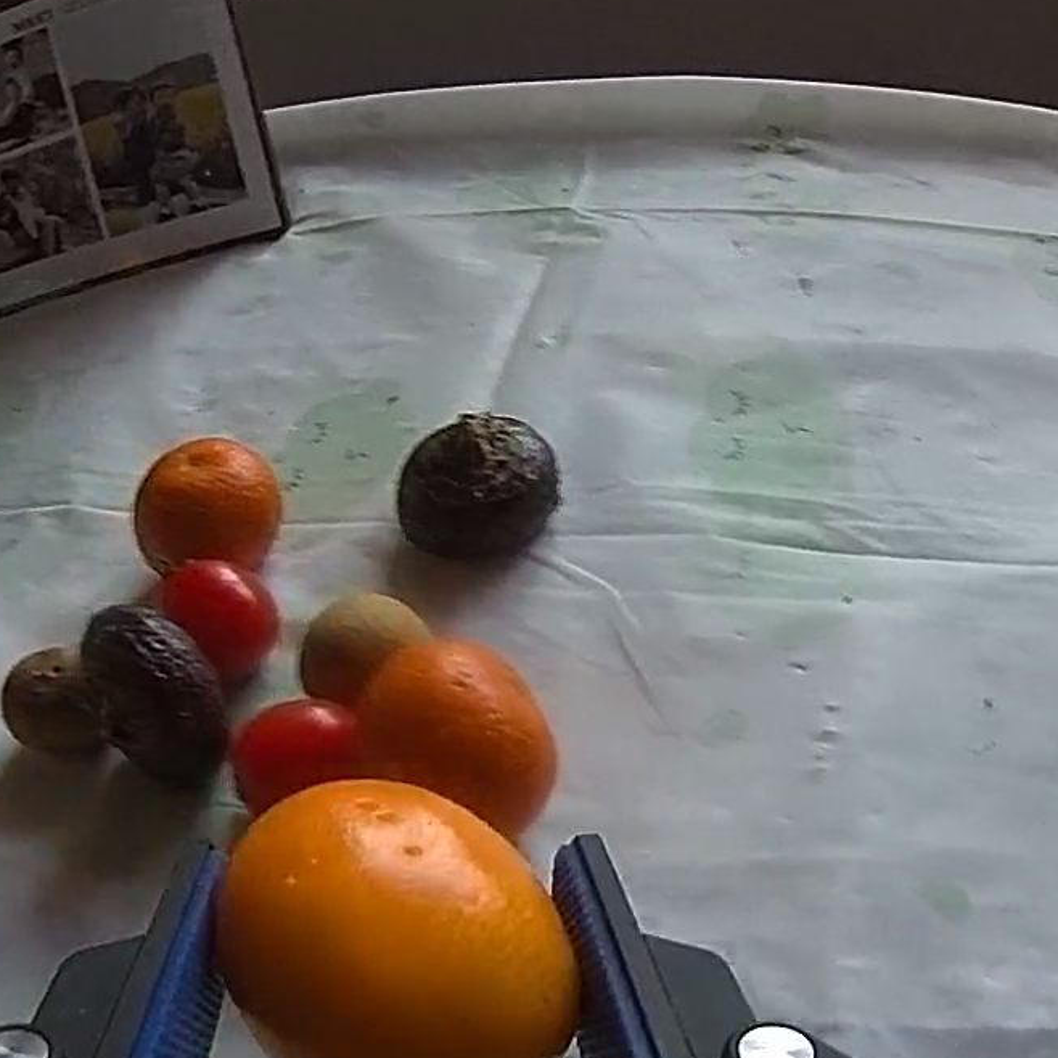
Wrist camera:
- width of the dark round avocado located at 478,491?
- Approximately 3.8 cm.
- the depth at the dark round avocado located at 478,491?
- Approximately 22.8 cm.
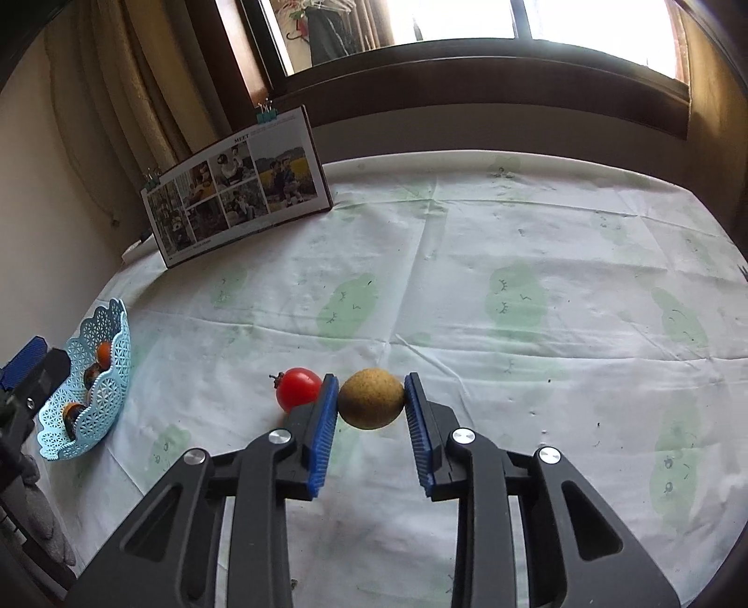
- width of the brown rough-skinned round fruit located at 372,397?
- Approximately 2.7 cm.
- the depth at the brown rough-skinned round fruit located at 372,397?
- Approximately 10.9 cm.
